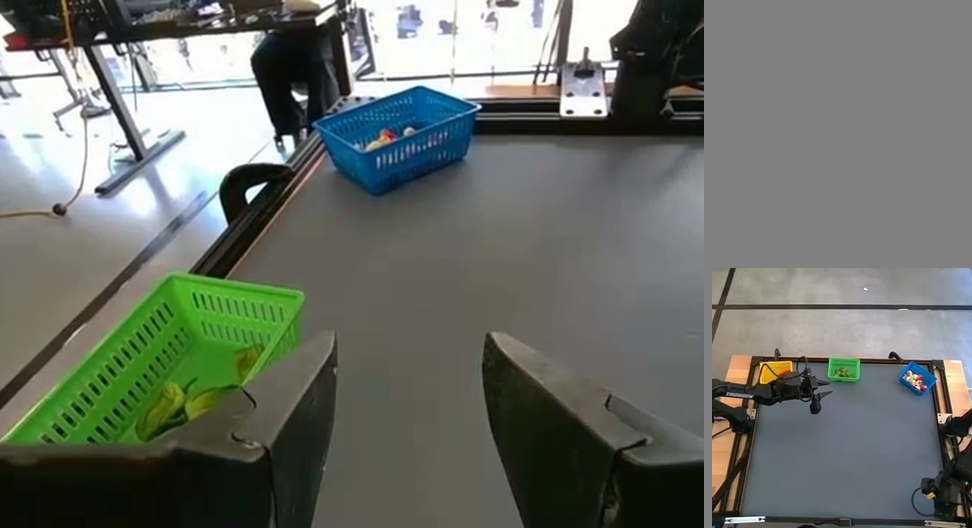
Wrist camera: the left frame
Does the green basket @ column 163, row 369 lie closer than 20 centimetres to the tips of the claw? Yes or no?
no
